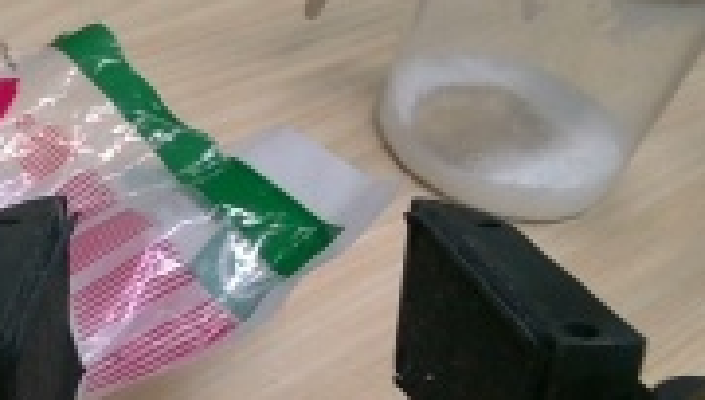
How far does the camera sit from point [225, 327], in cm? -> 13.0 cm
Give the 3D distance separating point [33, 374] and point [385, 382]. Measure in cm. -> 14.1 cm
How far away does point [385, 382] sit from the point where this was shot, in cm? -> 21.1 cm
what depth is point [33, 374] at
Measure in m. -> 0.078 m
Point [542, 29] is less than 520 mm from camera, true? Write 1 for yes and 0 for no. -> 1
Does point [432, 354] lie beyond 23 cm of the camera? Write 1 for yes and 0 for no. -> 0
